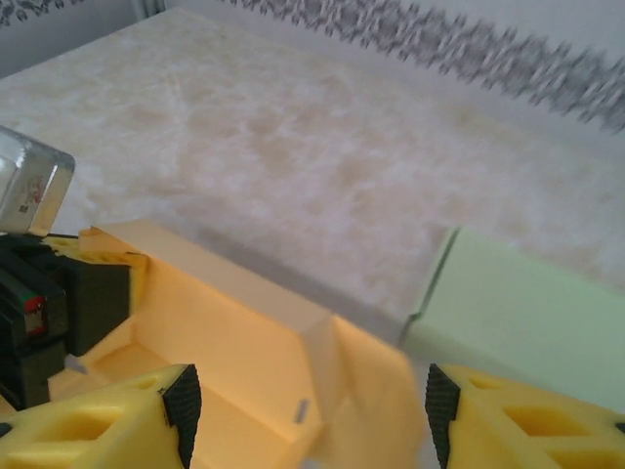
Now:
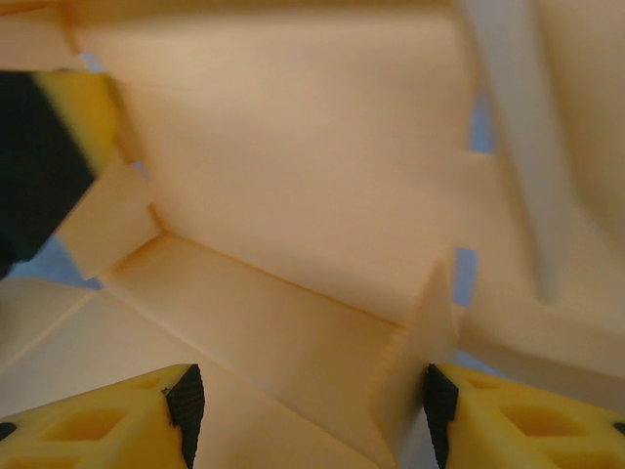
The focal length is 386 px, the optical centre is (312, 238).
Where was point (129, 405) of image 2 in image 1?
on the gripper
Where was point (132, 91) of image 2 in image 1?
[160, 267]
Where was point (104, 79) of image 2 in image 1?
[145, 256]
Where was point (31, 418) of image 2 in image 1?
on the gripper
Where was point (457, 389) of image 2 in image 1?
on the gripper
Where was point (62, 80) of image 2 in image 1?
[135, 264]
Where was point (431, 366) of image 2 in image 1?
on the gripper
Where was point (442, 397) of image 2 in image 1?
on the gripper
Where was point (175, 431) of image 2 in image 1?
on the gripper
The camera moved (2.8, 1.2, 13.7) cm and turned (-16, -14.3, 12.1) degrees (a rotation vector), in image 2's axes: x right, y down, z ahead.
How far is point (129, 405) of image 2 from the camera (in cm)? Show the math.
Match in image 1: it moves with the camera, so can't triangulate
Depth by eye ≈ 7.0 cm
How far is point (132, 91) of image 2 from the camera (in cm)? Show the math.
Match in image 1: (160, 267)
Lens distortion: small
Without the rotation = (160, 267) rotated by (16, 14.3, -12.1) degrees = (260, 180)
Disparity in x = 260 - 132 = 128 px
Pixels from centre = 260 - 312 = -52 px
Depth = (focal length × move right - pixels from centre × move ahead) / disparity = (386 × 2.8 - (-52) × 13.7) / 128 = (1080.8 - (-712.4)) / 128 = 1793.2 / 128 = 14.0 cm
